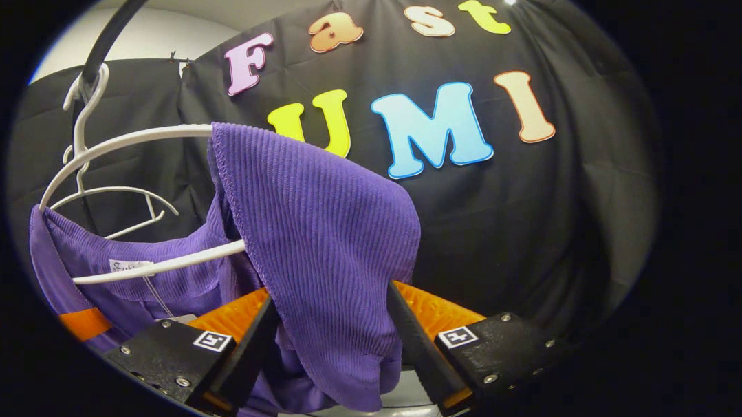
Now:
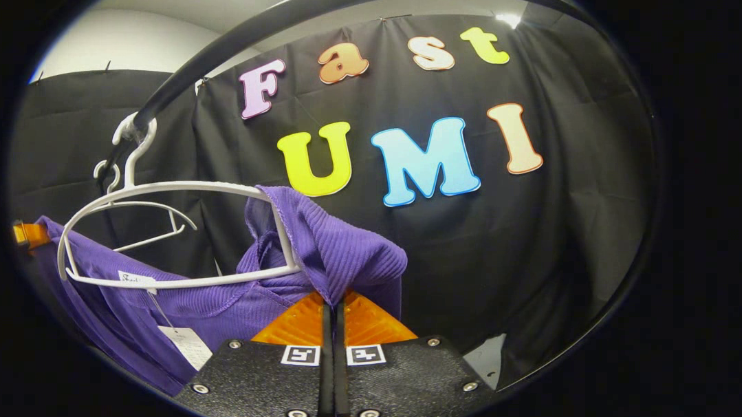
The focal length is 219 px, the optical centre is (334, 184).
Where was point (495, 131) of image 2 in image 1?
[504, 98]
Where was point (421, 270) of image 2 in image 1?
[433, 248]
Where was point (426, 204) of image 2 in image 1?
[435, 175]
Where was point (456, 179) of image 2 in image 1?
[467, 147]
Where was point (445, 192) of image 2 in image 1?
[456, 161]
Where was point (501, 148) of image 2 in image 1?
[512, 115]
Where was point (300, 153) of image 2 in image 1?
[292, 125]
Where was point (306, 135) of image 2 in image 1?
[298, 106]
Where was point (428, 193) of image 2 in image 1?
[437, 163]
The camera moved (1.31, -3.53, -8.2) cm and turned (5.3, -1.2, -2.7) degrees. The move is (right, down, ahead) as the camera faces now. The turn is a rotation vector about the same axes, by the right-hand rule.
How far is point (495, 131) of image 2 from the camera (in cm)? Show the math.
In image 1: (504, 98)
Lens distortion: too large to triangulate
Depth ≈ 64.1 cm
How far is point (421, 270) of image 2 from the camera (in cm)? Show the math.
In image 1: (433, 248)
Lens distortion: too large to triangulate
Depth ≈ 68.8 cm
